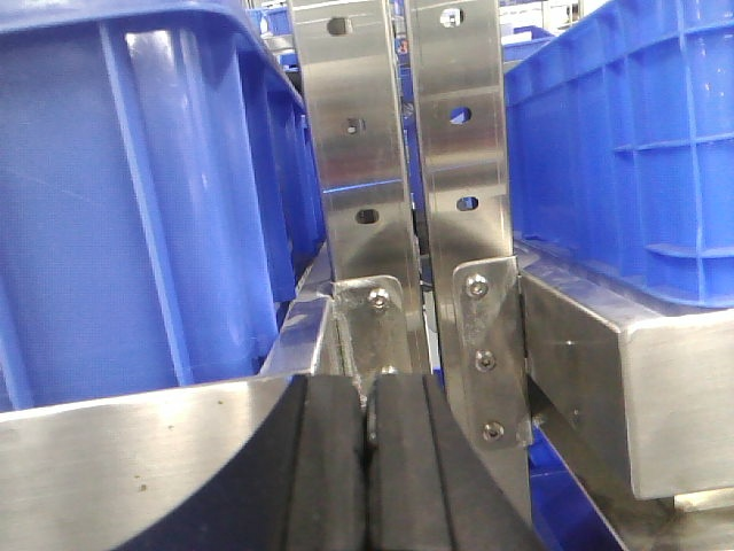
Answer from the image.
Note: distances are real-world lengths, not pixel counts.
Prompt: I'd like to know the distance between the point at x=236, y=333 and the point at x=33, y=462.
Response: approximately 84 millimetres

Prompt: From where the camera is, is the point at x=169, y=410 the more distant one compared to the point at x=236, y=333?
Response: no

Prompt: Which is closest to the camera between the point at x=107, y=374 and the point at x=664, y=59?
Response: the point at x=107, y=374

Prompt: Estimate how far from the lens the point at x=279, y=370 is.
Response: approximately 213 millimetres

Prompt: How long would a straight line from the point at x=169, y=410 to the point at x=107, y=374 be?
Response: approximately 44 millimetres

